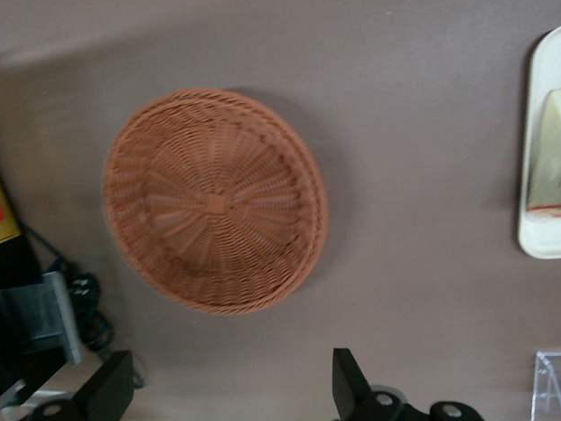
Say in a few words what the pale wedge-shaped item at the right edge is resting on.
On a white tray
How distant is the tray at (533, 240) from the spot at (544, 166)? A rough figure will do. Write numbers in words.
ninety-five millimetres
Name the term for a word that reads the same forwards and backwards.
A word that reads the same forwards and backwards is called a palindrome.
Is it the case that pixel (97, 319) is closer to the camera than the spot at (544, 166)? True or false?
false
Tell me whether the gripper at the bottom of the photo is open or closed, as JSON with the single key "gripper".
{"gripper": "open"}
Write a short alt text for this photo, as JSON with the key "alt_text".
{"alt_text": "Top-down view of a round woven basket on a plain grey surface, with dark gripper parts along the bottom edge"}
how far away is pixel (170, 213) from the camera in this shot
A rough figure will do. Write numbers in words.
four hundred ninety-two millimetres
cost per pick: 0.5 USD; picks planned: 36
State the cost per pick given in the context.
The cost per pick is 0.5 USD.
